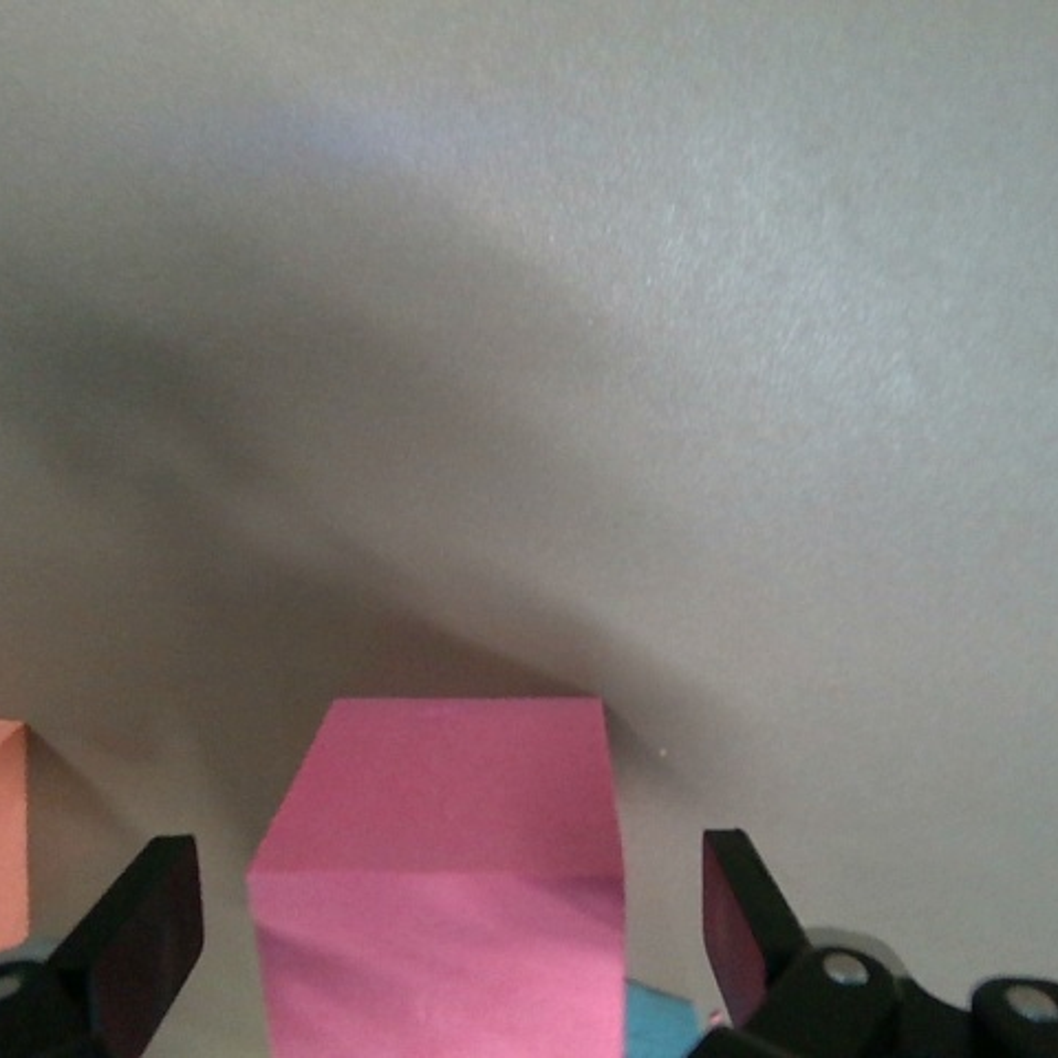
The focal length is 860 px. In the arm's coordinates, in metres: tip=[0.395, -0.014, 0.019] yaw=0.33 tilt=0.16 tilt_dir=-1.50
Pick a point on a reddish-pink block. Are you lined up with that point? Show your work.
Reddish-pink block: pixel (437, 871)
Where the gripper would land: (453, 842)
Error right in the image ≈ 0.001 m
Error up in the image ≈ 0.019 m, ignoring height (the point only appears below the landing spot because of the viewpoint)
Image right, in the arm's axes = (cos(yaw), sin(yaw)) = (cos(0.33), sin(0.33)) = (0.946, 0.324)
Image up, in the arm's axes = (-sin(yaw), cos(yaw)) = (-0.324, 0.946)
Move = error right × image right + error up × image up = 0.001 × (0.946, 0.324) + 0.019 × (-0.324, 0.946) = (-0.005, 0.018) m
Goal = tip + move = (0.395, -0.014) + (-0.005, 0.018) = (0.390, 0.004) m
Length of the move = √((-0.005)² + 0.018²) = 0.019 m
Lined up (within 0.02 m)? 0.019 < 0.02, so yes
